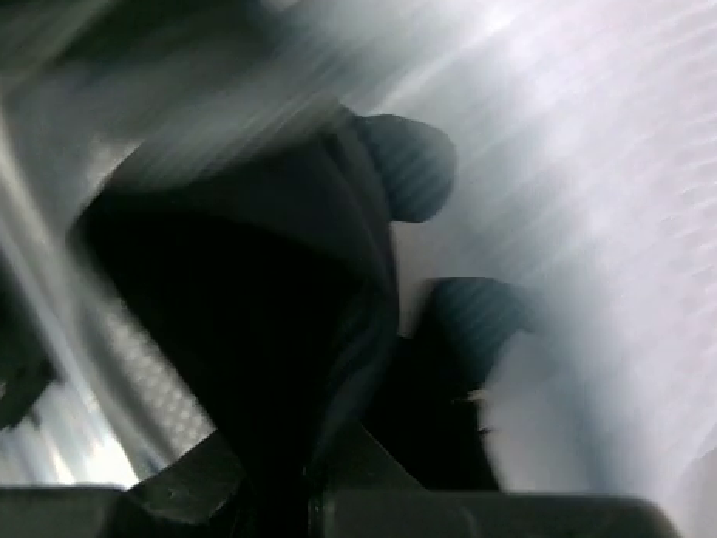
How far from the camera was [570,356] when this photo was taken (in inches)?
7.74

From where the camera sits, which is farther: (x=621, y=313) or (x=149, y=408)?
(x=149, y=408)

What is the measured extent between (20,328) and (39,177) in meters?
0.086

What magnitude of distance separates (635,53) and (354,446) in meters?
0.168

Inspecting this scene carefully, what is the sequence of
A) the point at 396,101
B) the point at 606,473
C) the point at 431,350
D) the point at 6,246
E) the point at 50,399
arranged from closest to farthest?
the point at 606,473, the point at 431,350, the point at 396,101, the point at 50,399, the point at 6,246

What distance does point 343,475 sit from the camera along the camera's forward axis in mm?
81

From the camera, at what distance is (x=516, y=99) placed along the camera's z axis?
0.714ft

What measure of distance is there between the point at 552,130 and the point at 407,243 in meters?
0.063

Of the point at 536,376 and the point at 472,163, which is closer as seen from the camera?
the point at 536,376

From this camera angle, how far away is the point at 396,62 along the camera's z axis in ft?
0.799

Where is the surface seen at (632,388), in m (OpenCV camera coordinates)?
(0.084, 0.037, 0.188)

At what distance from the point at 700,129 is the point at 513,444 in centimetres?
11.3

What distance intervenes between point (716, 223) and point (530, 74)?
0.254 feet

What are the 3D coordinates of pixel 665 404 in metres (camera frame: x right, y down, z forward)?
(0.092, 0.041, 0.184)

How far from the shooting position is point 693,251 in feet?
0.610

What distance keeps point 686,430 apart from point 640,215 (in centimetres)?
6.6

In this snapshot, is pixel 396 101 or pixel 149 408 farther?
pixel 149 408

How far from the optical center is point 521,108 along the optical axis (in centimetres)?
21.6

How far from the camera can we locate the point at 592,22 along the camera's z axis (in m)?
0.207

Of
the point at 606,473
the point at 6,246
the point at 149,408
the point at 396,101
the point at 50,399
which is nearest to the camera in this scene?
the point at 606,473

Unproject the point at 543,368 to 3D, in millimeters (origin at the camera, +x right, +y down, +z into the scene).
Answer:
(60, 33, 200)

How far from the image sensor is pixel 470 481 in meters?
0.190

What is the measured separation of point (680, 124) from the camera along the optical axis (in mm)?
192
